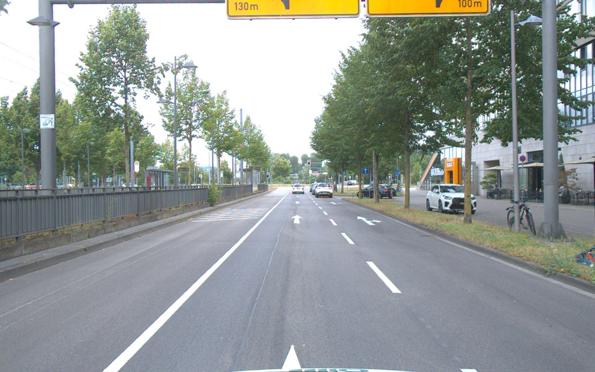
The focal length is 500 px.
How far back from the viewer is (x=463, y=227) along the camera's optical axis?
1578 centimetres

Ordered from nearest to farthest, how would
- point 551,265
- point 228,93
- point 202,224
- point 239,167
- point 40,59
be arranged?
point 551,265 → point 40,59 → point 202,224 → point 228,93 → point 239,167

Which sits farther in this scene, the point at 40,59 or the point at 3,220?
the point at 40,59

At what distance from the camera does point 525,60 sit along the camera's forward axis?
1773cm

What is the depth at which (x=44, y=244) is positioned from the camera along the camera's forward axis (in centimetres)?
1009

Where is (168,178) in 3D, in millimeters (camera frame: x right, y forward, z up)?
(-17665, 65934, 523)

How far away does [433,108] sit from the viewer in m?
25.1

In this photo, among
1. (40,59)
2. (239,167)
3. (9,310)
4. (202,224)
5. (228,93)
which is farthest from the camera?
(239,167)

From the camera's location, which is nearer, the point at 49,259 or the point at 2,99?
the point at 49,259

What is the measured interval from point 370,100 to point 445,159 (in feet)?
134

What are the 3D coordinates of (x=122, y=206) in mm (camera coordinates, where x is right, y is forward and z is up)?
(-5414, 15046, -666)

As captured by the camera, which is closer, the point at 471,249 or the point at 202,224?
the point at 471,249

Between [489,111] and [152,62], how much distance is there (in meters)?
12.5

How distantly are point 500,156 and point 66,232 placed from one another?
141 feet

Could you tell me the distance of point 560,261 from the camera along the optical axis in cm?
879

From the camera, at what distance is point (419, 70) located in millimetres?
19094

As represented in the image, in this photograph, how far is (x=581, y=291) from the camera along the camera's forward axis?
748 centimetres

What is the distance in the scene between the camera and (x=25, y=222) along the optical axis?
9.67m

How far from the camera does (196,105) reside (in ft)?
88.2

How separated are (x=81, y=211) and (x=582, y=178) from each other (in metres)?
32.1

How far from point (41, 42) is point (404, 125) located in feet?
66.2

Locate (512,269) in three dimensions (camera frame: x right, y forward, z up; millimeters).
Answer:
(3918, 9315, -1536)

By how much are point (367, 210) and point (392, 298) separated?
72.6 feet
